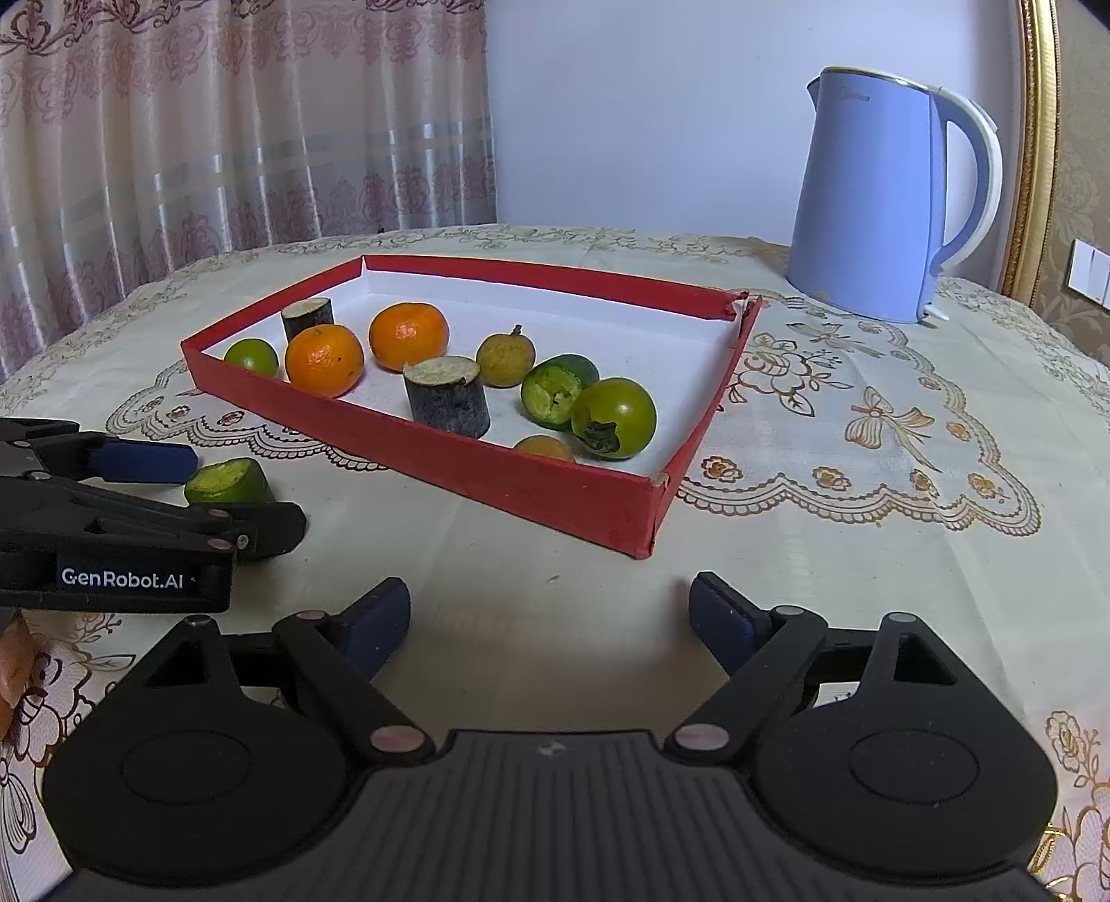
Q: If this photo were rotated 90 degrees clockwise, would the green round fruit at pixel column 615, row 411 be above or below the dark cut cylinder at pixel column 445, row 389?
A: below
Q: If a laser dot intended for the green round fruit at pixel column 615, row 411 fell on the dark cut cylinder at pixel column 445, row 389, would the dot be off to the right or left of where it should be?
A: left
